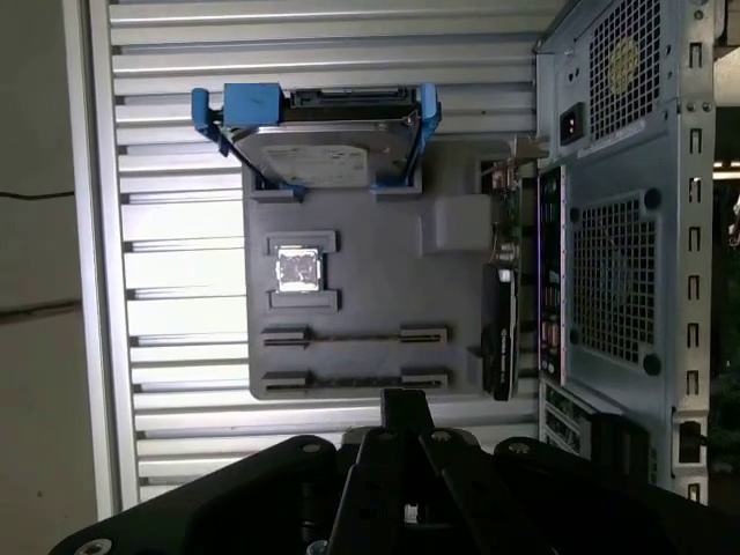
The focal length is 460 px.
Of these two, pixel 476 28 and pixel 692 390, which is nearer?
pixel 692 390

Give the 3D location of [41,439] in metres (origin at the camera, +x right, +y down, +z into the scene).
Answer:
(-0.870, 0.414, 1.191)

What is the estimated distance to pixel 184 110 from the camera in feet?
1.21

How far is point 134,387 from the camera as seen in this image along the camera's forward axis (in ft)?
1.25

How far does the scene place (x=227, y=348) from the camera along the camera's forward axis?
37.8 centimetres

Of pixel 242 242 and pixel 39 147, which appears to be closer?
pixel 242 242

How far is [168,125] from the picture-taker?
0.37 m

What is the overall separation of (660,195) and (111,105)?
0.39 metres

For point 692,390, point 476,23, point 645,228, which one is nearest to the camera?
point 692,390

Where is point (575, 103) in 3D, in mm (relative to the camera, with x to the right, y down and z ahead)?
(146, -129, 325)

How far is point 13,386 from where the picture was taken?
1184mm

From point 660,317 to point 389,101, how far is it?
167 millimetres

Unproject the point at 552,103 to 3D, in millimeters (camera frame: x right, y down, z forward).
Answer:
(143, -141, 357)

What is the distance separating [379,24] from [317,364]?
279 millimetres

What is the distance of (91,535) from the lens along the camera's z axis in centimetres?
7.7

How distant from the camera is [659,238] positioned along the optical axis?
21.7 cm

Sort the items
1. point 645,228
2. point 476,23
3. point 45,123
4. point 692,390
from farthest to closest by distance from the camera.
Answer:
point 45,123, point 476,23, point 645,228, point 692,390

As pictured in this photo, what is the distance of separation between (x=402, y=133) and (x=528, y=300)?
0.21 metres

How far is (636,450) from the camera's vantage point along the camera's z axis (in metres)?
0.23

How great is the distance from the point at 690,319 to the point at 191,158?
35.5 cm

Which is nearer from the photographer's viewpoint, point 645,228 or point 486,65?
point 645,228

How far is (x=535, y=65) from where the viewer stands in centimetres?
36.6

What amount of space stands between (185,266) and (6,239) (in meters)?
1.08
